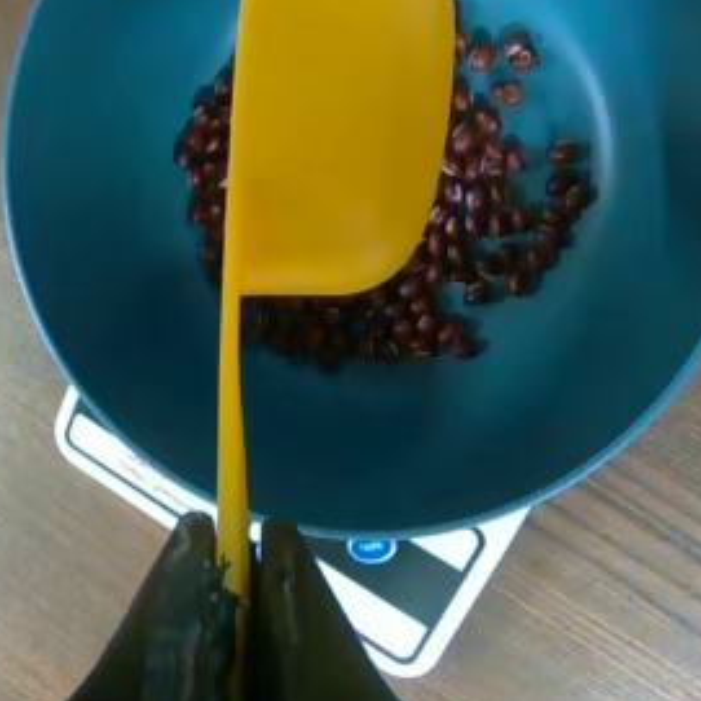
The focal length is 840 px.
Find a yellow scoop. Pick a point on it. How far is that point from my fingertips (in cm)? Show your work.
Where the fingertips would meet: at (247, 558), depth ~ 9.5 cm
Yellow scoop: at (334, 97), depth ~ 12.2 cm
Forward = object depth - fingertip depth = 12.2 - 9.5 = 2.7 cm
Right of the fingertips ~ 1.3 cm
Down from the fingertips ~ -5.7 cm
Straight-line distance = sqrt(forward**2 + right**2 + down**2) = sqrt(2.7**2 + 1.3**2 + (-5.7)**2) = 6.4 cm
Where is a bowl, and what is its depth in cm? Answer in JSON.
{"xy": [671, 125], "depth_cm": 19.0}
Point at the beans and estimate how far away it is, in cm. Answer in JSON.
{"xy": [503, 213], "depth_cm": 22.8}
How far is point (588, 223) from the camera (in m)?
0.221
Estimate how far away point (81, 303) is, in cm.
21.9
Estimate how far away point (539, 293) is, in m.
0.226
